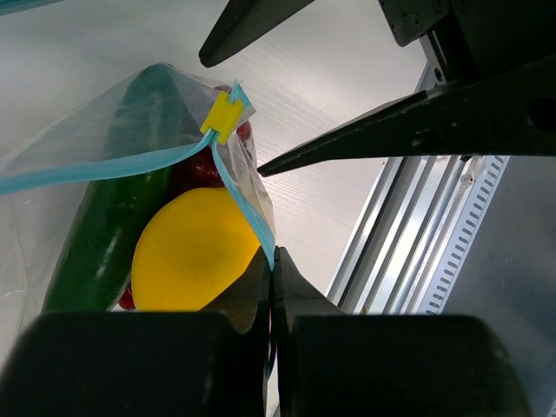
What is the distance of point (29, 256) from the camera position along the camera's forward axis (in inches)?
9.93

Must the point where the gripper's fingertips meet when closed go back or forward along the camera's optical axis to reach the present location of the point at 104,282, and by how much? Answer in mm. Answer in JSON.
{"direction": "forward", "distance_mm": 30}

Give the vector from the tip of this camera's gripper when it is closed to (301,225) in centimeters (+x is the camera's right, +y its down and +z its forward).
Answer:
(2.4, -0.6, 18.4)

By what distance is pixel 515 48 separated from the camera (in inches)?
3.42

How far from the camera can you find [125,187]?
18.1 cm

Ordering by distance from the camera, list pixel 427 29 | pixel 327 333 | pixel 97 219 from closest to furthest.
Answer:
pixel 327 333 < pixel 427 29 < pixel 97 219

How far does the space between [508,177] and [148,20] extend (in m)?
0.443

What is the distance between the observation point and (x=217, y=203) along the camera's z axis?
169mm

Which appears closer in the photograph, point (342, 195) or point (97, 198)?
point (97, 198)

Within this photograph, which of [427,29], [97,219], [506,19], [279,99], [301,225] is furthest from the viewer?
[301,225]

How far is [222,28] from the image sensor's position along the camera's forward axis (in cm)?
13.0

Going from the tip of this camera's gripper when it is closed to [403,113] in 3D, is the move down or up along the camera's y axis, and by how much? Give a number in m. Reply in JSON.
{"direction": "up", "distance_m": 0.049}

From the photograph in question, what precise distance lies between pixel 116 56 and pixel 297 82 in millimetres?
150

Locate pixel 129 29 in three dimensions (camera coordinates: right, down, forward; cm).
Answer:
(-11.3, -13.8, 25.4)

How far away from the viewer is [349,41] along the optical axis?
321mm

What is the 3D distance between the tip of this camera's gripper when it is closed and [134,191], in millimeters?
89

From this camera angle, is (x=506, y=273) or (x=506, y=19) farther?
(x=506, y=273)

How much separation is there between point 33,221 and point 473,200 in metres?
0.454

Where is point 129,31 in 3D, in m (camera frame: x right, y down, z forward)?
(-0.113, -0.136, 0.254)

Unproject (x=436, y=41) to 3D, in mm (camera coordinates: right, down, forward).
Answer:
(57, -62, 121)

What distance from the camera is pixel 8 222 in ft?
0.802

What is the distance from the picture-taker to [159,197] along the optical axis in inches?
7.55

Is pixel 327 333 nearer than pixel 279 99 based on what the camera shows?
Yes

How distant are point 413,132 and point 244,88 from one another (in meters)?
0.219

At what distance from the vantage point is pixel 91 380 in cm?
3.0

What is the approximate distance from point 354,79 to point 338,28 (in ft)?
0.160

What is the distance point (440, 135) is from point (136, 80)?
234mm
